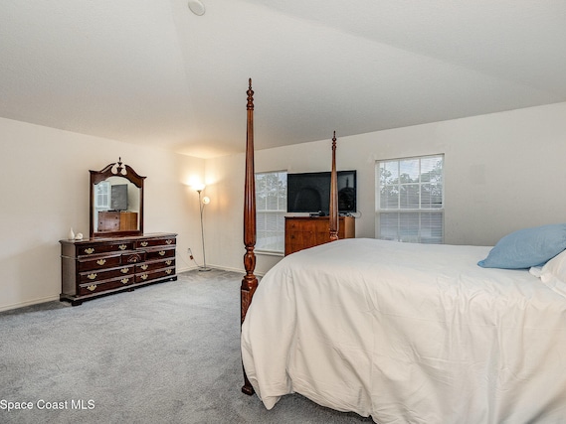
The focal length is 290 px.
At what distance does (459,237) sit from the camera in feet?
12.1

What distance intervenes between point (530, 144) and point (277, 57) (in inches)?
118

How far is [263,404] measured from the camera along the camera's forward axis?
1.75 m

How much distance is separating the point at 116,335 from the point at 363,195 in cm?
354

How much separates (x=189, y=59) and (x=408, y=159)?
304 cm

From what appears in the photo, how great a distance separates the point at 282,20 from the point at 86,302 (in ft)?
13.1

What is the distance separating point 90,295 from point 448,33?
188 inches

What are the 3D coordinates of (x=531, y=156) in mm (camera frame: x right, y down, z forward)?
(2809, -629, 3299)

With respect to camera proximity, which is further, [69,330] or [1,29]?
[69,330]

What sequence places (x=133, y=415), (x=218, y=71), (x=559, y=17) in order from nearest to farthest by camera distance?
(x=133, y=415) < (x=559, y=17) < (x=218, y=71)

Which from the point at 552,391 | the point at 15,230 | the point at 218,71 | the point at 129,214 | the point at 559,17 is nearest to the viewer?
the point at 552,391

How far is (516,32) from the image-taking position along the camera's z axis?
211 centimetres

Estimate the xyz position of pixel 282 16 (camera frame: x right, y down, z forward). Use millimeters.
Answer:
(-10, -1516, 2219)

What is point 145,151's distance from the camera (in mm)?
4977

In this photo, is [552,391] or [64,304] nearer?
[552,391]

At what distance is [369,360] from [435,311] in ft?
1.41

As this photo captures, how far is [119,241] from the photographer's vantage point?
4137 millimetres

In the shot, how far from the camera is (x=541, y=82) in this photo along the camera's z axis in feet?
9.04

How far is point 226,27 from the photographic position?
2407 mm

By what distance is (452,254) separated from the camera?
7.07ft

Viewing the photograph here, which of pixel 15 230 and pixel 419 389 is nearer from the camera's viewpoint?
pixel 419 389

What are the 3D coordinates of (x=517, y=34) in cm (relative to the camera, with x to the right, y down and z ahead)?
(171, -130, 213)

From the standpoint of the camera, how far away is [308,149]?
481 cm
